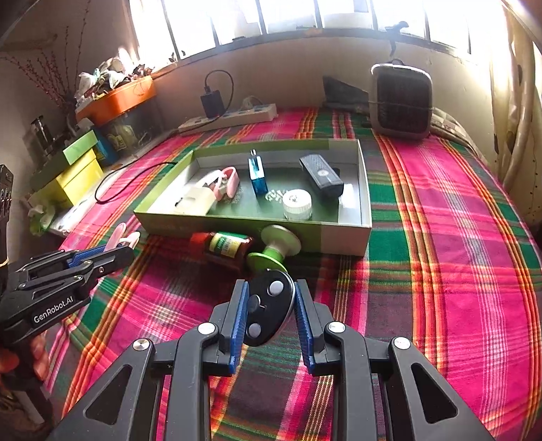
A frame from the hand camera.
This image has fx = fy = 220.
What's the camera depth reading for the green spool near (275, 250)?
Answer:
0.157 m
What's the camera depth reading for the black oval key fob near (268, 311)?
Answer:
0.106 m
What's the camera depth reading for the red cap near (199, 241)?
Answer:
0.172 m
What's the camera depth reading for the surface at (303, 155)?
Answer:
0.272 m
